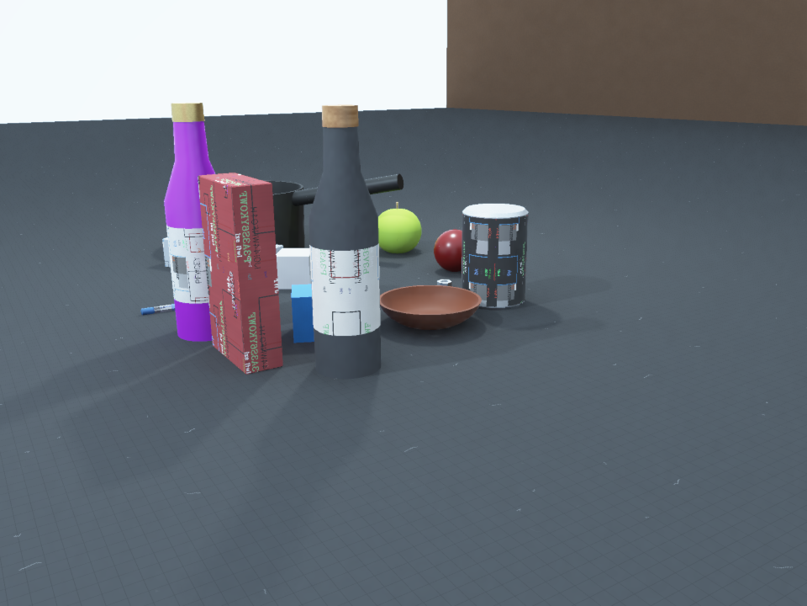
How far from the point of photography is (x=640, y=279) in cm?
96.3

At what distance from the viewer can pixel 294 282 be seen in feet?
3.04

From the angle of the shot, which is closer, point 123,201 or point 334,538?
point 334,538

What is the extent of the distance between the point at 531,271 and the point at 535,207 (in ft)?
1.69

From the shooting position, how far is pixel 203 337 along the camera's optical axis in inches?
29.47

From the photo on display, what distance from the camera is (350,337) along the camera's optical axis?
2.107ft

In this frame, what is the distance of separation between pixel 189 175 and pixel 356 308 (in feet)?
0.72

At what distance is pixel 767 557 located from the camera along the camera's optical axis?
40.7cm

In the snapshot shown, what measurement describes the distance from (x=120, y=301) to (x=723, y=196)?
1.27 meters

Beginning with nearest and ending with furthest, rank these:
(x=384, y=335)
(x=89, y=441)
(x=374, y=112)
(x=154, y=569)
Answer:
(x=154, y=569) → (x=89, y=441) → (x=384, y=335) → (x=374, y=112)

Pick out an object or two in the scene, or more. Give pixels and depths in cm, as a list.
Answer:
- bowl (429, 305): 83.3 cm
- box (241, 269): 63.7 cm

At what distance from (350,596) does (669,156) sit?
2.26 metres

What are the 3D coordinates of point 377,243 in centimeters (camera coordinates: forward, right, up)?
(64.2, -2.2, 5.1)

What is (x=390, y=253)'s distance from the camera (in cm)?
111.3

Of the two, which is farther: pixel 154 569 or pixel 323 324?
pixel 323 324

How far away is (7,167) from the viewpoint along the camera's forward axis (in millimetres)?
2269

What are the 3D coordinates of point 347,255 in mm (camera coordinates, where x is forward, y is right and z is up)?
(621, -47, 40)

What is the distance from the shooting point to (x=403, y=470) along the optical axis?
0.50 metres
